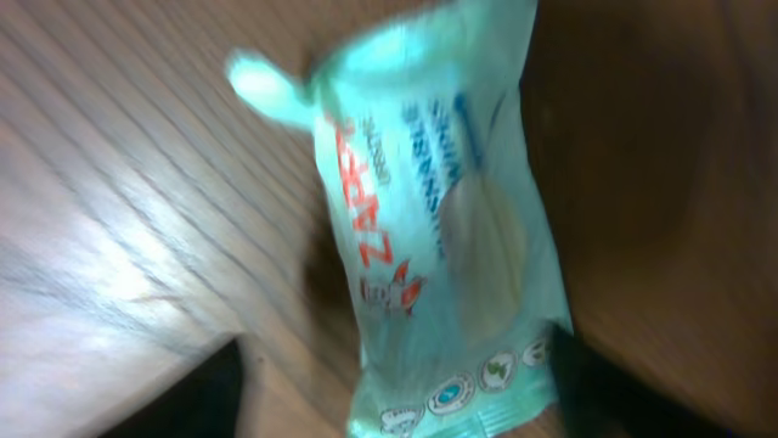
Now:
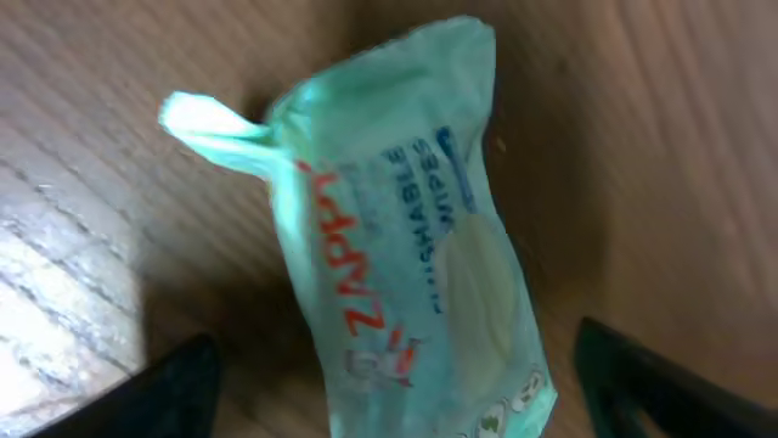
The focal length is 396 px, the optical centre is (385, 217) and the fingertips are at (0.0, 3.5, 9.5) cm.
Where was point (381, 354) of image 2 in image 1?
[388, 286]
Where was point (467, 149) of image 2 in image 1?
[492, 113]
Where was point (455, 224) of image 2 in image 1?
[462, 180]
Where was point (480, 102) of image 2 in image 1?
[510, 70]
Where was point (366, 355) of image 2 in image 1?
[376, 285]
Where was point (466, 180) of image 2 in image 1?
[480, 141]
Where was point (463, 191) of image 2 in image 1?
[474, 150]
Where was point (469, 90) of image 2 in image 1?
[499, 58]
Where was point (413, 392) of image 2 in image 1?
[417, 323]
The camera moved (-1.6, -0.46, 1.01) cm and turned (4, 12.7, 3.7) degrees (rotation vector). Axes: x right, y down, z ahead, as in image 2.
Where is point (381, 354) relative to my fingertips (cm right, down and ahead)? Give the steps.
Match in image 1: (388, 286)
Lens distortion: small
Corrected for the turn = (388, 286) rotated by (-4, -12.7, -3.7) degrees = (304, 319)
Parallax in x = 304 - 381 = -77 px
Pixels from centre = 304 - 385 = -81 px
Depth = (focal length × move right - pixels from centre × move ahead) / parallax = (396 × (-1.6) - (-81) × 1.01) / (-77) = (-633.6 - (-81.81)) / (-77) = -551.79 / (-77) = 7.2 cm
Right of the camera = (x - centre x) × depth / focal length = (381 - 385) × 7.2 / 396 = -0.1 cm
Down from the camera = (y - centre y) × depth / focal length = (354 - 217) × 7.2 / 396 = 2.5 cm
Offset = (right, down, depth) - fingertips = (-0.1, 2.5, 7.2) - (0.0, 3.5, 9.5) = (-0.1, -1.0, -2.3) cm
Between the fingers? no
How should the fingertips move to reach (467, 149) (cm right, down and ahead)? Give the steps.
Match in image 1: (492, 113)
Lens distortion: small
Corrected for the turn = (492, 113) rotated by (-4, -12.7, -3.7) degrees = (395, 141)
Parallax in x = 395 - 467 = -72 px
Pixels from centre = 395 - 385 = 10 px
Depth = (focal length × move right - pixels from centre × move ahead) / parallax = (396 × (-1.6) - 10 × 1.01) / (-72) = (-633.6 - 10.1) / (-72) = -643.7 / (-72) = 8.9 cm
Right of the camera = (x - centre x) × depth / focal length = (467 - 385) × 8.9 / 396 = 1.8 cm
Down from the camera = (y - centre y) × depth / focal length = (149 - 217) × 8.9 / 396 = -1.5 cm
Offset = (right, down, depth) - fingertips = (1.8, -1.5, 8.9) - (0.0, 3.5, 9.5) = (1.8, -5.0, -0.6) cm
Between the fingers? no
